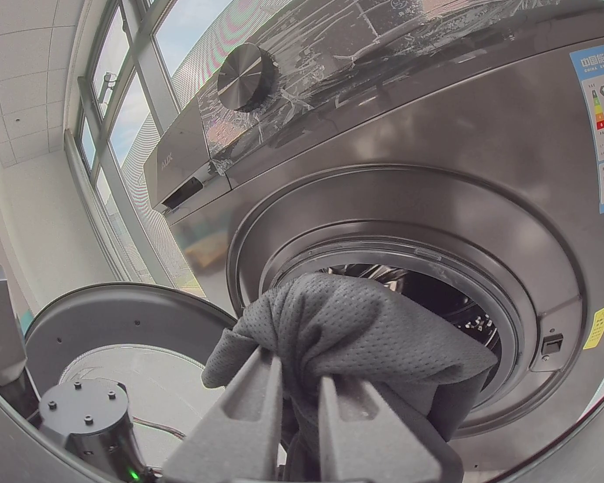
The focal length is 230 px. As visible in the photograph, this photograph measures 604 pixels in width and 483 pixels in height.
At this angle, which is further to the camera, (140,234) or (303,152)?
(140,234)

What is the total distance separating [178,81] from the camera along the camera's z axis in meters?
1.03

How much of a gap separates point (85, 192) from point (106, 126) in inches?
56.79

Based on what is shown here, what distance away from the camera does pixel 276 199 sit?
217 mm

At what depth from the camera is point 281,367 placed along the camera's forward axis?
0.247ft

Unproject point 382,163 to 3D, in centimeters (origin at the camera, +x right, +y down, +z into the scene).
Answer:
(5.8, -5.5, 15.1)

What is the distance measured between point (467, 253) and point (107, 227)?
3.85 metres

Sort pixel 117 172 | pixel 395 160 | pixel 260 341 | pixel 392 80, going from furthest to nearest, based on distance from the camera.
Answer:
pixel 117 172
pixel 395 160
pixel 392 80
pixel 260 341

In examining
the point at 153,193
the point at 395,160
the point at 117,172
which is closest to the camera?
the point at 395,160

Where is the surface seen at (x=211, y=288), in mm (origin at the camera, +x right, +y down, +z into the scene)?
(-157, 84, 377)

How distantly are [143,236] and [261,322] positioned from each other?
8.691 ft

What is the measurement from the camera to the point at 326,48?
0.12m

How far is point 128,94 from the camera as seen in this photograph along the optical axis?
134.1cm

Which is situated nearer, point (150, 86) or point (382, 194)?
point (382, 194)

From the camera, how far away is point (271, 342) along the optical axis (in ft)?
0.26

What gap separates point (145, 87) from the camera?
96.9cm

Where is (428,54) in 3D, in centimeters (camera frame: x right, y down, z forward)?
(7.8, -11.0, 9.8)

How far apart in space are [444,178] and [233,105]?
17.4 cm

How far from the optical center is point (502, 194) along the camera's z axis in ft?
0.40

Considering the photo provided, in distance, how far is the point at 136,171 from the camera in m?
1.69

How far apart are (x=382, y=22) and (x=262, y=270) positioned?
0.28 meters

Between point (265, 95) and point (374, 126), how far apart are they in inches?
3.58
